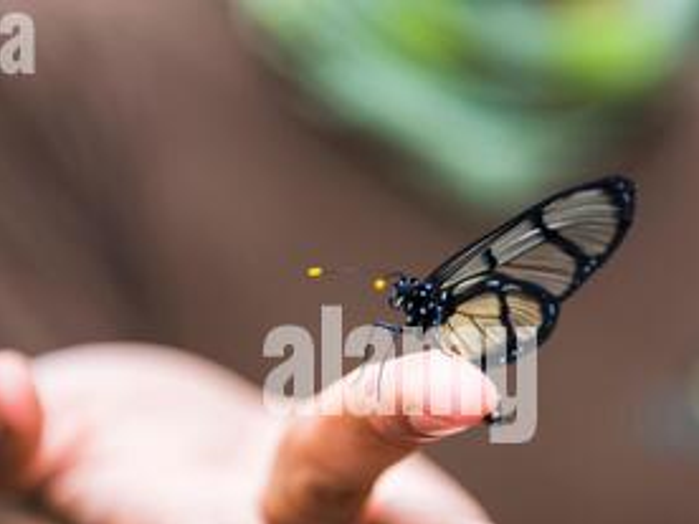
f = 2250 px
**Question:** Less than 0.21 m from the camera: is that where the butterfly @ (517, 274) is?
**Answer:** No

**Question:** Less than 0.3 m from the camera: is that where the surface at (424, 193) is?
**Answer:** No

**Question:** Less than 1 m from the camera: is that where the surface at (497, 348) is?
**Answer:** Yes

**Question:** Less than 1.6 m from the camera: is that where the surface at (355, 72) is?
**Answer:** Yes

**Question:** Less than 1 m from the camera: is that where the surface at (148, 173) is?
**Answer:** Yes

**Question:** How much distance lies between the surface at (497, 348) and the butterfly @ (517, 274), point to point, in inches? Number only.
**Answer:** 0.7

